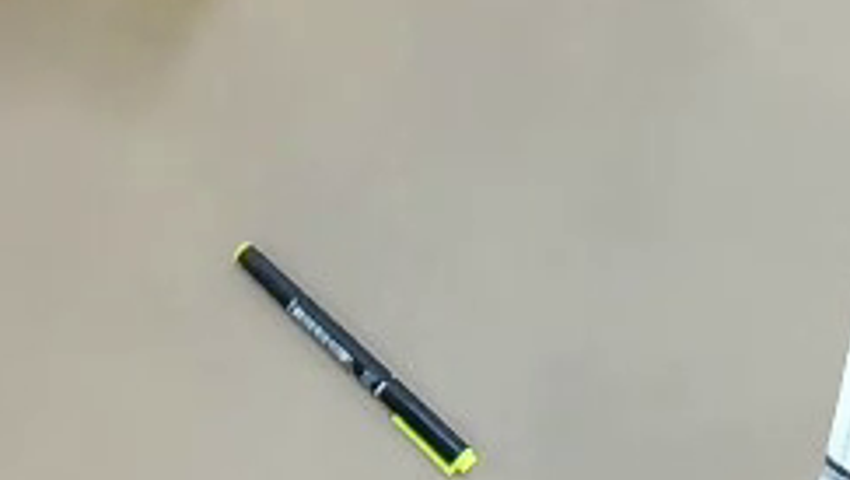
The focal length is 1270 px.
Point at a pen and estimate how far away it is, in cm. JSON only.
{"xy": [323, 327], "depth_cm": 52.0}
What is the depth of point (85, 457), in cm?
51.1
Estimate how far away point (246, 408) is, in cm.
51.5
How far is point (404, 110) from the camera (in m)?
0.567
